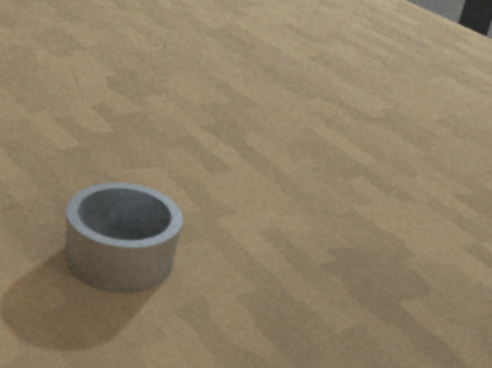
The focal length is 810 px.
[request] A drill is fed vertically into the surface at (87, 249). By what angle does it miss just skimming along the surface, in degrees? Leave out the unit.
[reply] 3
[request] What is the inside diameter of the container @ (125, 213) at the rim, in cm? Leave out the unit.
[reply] 3.0
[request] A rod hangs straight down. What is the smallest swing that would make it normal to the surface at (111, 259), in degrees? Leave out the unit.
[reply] 87
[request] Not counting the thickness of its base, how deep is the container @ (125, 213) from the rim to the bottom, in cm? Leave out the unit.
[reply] 1.5
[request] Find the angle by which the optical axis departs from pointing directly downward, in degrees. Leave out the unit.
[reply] 60
